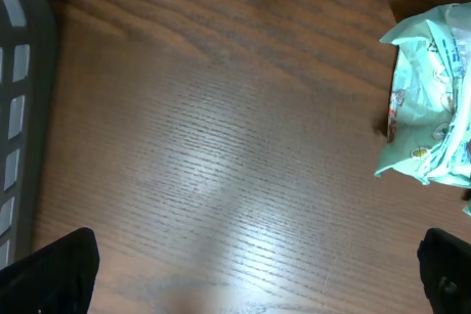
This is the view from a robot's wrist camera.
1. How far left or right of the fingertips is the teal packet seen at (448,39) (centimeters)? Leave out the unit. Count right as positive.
10.7
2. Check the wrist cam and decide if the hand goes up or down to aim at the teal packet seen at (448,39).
up
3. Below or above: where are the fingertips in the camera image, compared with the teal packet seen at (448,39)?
below
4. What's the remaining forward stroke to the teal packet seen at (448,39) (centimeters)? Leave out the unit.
11.5
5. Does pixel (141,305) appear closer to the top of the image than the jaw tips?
no
